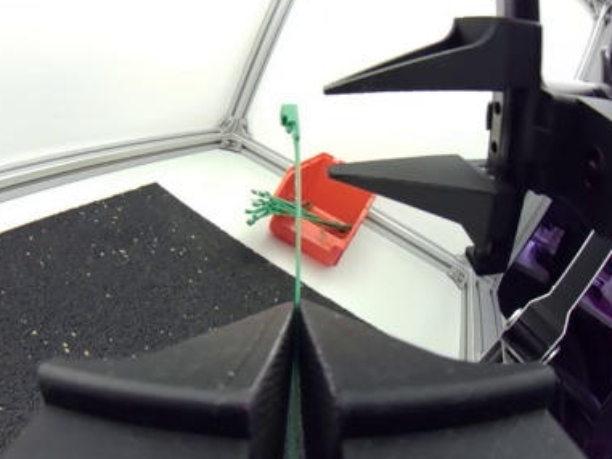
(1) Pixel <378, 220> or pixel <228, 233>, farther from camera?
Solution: Probably pixel <378, 220>.
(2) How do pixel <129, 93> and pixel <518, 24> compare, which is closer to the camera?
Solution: pixel <518, 24>
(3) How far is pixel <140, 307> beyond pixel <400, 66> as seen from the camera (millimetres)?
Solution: Roughly 232 mm farther from the camera.
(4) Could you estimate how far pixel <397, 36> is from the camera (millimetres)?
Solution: Close to 723 mm.
